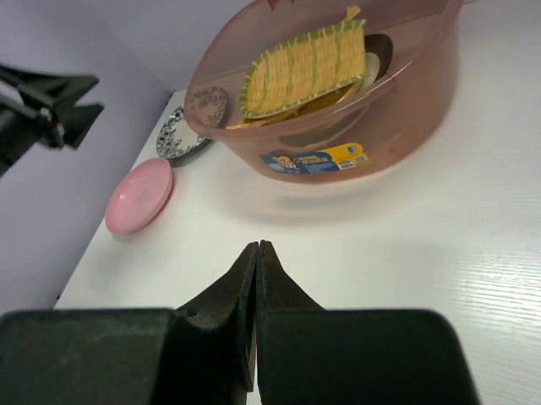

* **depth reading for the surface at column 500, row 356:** 294 mm
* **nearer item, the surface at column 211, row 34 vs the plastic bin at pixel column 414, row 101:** the plastic bin at pixel column 414, row 101
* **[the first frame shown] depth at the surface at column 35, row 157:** 752 mm
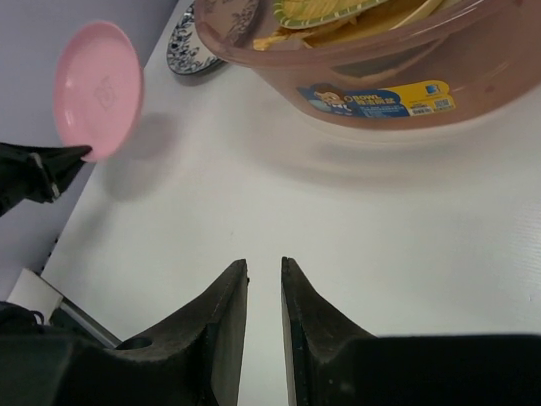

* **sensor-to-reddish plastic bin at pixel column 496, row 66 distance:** 299 mm
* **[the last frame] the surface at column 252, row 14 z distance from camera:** 640 mm
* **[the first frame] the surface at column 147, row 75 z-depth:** 981 mm
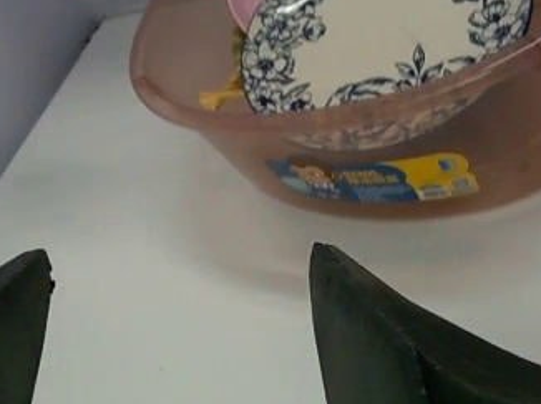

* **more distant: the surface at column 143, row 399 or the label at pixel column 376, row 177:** the surface at column 143, row 399
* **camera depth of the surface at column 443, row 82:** 355 mm
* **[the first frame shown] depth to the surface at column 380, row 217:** 424 mm
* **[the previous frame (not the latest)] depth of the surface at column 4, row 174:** 521 mm
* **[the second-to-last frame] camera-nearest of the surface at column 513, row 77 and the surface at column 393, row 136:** the surface at column 513, row 77
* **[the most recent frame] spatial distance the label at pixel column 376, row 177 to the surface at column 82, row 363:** 323 mm
